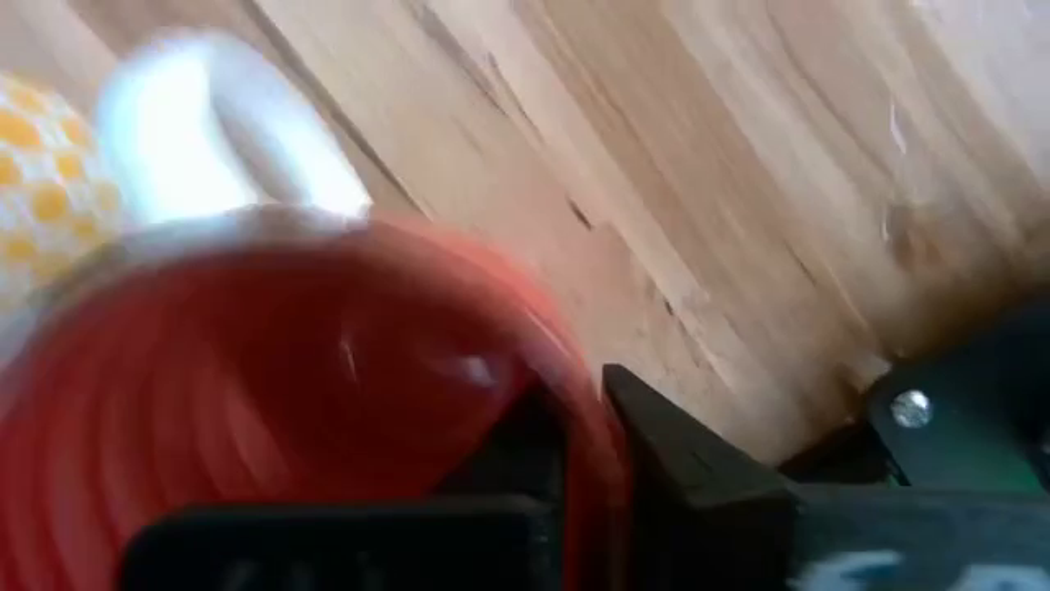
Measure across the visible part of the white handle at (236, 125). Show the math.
Physical size ≈ 7.0 cm
Endpoints: (99, 129), (324, 124)
Size in the image = √((324 - 99)² + (129 - 124)²) = 225 px
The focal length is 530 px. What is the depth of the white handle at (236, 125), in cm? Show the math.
Distance = focal length × physical size / size in the image = 530 × 7.0 / 225 = 16.5 cm
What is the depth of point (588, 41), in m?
0.14
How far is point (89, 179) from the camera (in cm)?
16.0
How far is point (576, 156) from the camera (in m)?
0.15
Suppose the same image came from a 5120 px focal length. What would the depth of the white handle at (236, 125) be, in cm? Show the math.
Distance = focal length × physical size / size in the image = 5120 × 7.0 / 225 = 159.3 cm
